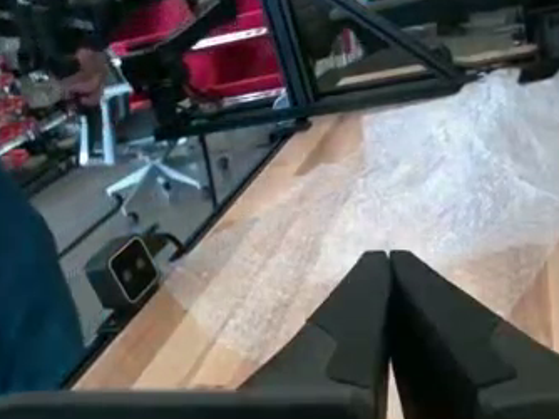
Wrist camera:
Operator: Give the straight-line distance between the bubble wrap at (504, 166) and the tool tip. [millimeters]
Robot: 414 millimeters
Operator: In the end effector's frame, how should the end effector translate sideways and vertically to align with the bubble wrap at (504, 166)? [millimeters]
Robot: right 136 millimeters; down 103 millimeters
